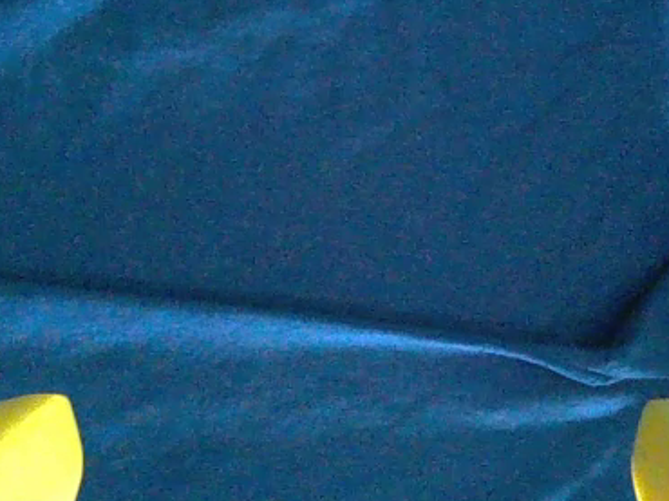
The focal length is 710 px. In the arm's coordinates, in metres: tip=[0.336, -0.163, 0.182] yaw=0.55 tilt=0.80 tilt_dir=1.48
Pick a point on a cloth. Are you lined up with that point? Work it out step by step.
Cloth: pixel (246, 122)
Going straight down, the gripper lands at: (97, 338)
Error right in the image ≈ 0.052 m
Error up in the image ≈ 0.079 m
Image right, in the arm's axes = (cos(yaw), sin(yaw)) = (cos(0.55), sin(0.55)) = (0.853, 0.523)
Image up, in the arm's axes = (-sin(yaw), cos(yaw)) = (-0.523, 0.853)
Move = error right × image right + error up × image up = 0.052 × (0.853, 0.523) + 0.079 × (-0.523, 0.853) = (0.003, 0.095) m
New position = tip + move = (0.336, -0.163) + (0.003, 0.095) = (0.339, -0.068) m
Length of the move = √(0.003² + 0.095²) = 0.095 m
Lined up (within 0.02 m)? 0.095 ≥ 0.02, so no
